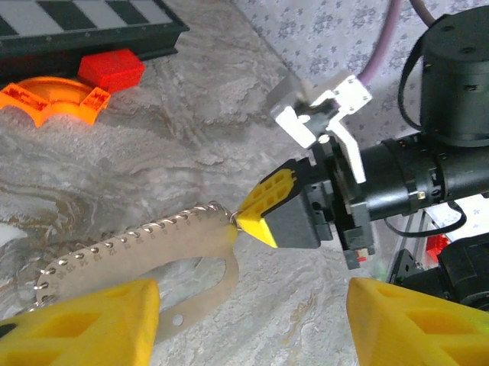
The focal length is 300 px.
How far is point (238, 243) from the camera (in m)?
0.316
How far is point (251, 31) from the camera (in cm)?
64.6
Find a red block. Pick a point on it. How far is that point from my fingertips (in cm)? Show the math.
Where the fingertips would meet: pixel (252, 296), depth ≈ 9.3 cm
Red block: pixel (114, 72), depth ≈ 30.4 cm
Forward = object depth - fingertip depth = 30.4 - 9.3 = 21.1 cm
Right of the fingertips ≈ -13.7 cm
Down from the fingertips ≈ -14.9 cm
Total distance = sqrt(forward^2 + right^2 + down^2) = sqrt(21.1^2 + (-13.7)^2 + (-14.9)^2) = 29.2 cm
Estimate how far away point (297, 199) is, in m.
0.216
